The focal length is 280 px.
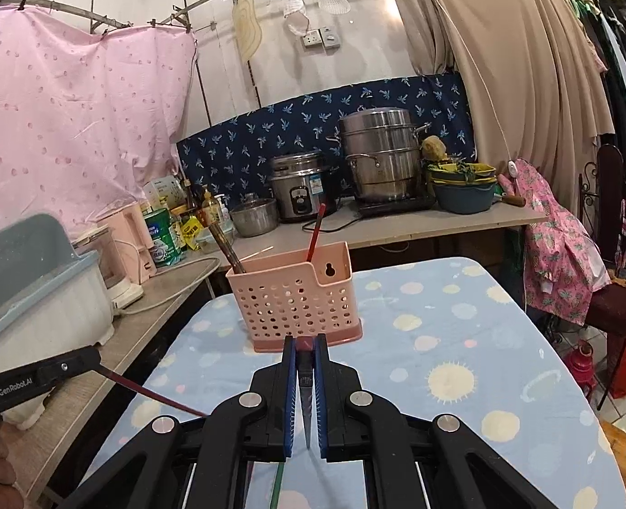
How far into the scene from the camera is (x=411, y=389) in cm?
30.8

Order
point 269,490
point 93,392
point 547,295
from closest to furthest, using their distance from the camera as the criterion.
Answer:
1. point 269,490
2. point 93,392
3. point 547,295

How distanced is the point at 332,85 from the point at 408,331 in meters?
1.255

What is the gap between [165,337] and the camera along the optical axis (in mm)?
593

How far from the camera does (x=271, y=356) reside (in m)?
0.438

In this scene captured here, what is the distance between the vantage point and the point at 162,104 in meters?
1.072

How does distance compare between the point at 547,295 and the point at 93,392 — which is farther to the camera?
the point at 547,295

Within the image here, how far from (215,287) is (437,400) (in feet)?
2.564

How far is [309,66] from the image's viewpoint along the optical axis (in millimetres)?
1188

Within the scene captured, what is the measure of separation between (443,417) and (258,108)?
1489 millimetres

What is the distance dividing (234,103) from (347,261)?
4.104ft

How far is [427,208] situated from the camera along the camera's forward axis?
3.079ft

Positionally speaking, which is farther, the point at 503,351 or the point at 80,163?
the point at 80,163

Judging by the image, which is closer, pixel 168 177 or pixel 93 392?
pixel 93 392

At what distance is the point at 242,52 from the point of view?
1.020 metres

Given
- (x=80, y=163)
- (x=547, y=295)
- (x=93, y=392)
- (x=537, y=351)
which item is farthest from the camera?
(x=547, y=295)

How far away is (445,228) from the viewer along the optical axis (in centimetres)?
72.9

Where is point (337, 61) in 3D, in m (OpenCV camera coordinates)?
(0.127, -0.970, 1.167)

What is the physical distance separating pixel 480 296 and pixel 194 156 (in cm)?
138.3

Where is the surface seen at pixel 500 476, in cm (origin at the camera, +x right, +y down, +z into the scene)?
(4.4, 4.9, 3.7)

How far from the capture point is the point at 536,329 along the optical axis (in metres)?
0.323

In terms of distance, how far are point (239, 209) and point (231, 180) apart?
418mm

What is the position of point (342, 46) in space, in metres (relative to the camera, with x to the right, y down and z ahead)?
(0.152, -1.055, 1.133)
